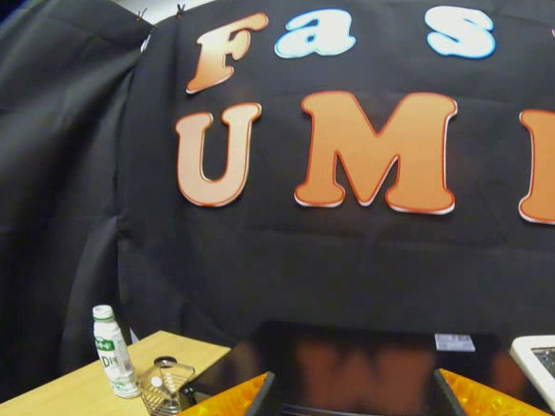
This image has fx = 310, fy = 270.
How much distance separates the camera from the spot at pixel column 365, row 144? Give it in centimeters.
Maybe 62.4 cm.
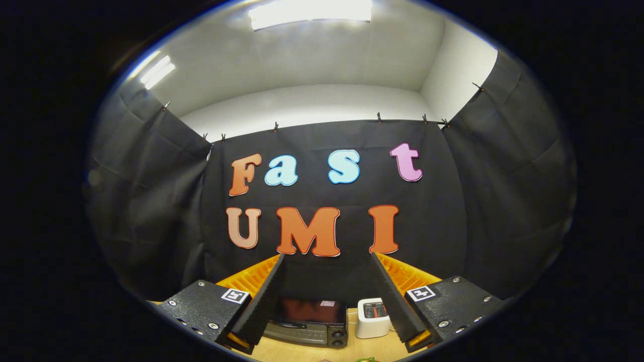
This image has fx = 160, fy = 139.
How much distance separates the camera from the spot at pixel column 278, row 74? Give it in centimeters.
Maybe 170.5 cm.
